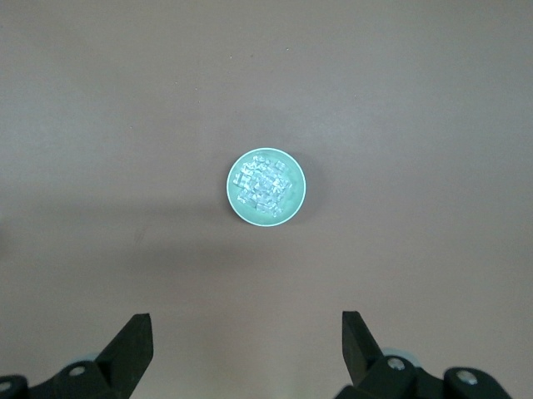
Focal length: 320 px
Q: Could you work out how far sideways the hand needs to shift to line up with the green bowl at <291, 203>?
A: The TCP must translate sideways to align with the green bowl at <291, 203>, by 2.2 in to the right.
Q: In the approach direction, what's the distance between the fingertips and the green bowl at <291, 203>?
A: The axial distance from the jaws to the green bowl at <291, 203> is 16.1 in.
